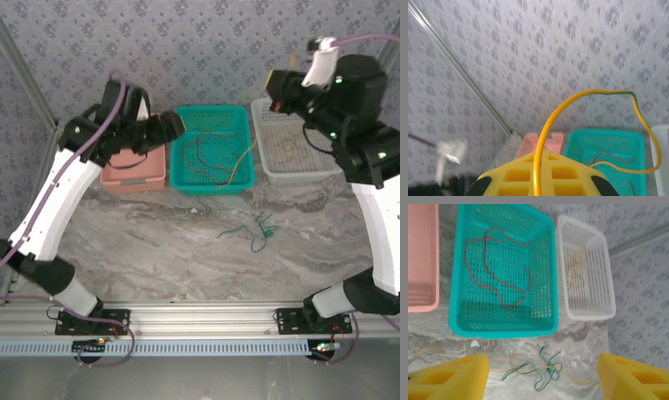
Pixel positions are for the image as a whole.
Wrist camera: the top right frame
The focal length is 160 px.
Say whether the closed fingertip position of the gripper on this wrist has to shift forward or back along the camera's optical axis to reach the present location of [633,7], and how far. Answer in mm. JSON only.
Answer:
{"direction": "forward", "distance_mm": 290}

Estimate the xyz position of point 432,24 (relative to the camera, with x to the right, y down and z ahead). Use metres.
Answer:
(-0.478, -0.328, 0.707)

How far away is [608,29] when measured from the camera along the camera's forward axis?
0.437m

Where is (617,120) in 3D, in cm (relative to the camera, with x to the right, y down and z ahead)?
(31.8, 8.9, 64.0)

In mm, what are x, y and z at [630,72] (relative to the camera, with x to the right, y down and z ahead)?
(282, -81, 491)

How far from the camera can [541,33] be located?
20.76 inches

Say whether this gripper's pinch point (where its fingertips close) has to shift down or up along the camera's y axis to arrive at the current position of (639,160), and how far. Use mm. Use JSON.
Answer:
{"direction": "down", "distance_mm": 158}

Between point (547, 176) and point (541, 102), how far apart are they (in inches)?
27.53

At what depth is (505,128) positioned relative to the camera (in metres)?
1.037

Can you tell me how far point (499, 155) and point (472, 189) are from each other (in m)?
0.925

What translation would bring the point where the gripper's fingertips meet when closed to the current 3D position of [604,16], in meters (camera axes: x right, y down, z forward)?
(0.174, -0.253, 0.327)

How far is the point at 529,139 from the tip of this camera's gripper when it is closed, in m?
0.751

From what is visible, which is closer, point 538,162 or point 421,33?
point 538,162

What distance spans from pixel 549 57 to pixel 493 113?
22.08 inches

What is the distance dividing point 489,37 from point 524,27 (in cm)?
17.3

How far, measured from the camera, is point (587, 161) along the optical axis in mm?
655

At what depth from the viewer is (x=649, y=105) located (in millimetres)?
541

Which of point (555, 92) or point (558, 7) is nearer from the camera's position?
point (558, 7)

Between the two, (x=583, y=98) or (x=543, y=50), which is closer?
(x=543, y=50)

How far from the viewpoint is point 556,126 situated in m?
0.840

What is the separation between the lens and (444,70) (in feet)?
2.513

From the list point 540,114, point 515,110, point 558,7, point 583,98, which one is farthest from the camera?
point 515,110

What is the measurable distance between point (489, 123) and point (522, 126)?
202 mm

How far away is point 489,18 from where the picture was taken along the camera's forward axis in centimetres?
56.9

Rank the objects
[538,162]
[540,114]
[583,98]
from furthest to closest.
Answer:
1. [540,114]
2. [583,98]
3. [538,162]

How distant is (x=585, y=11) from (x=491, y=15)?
1.065 ft

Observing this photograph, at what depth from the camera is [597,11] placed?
0.419 meters
